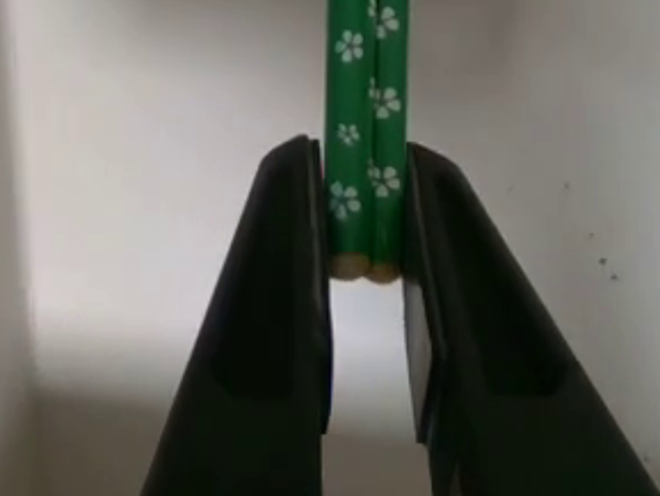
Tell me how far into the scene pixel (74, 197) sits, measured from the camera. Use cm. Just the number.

20.2

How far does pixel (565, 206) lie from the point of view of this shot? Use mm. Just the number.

198

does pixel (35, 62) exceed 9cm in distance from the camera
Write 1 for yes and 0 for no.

1

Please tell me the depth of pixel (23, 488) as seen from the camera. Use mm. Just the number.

223

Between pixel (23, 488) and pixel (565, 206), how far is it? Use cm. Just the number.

17.4

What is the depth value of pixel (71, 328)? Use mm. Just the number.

217

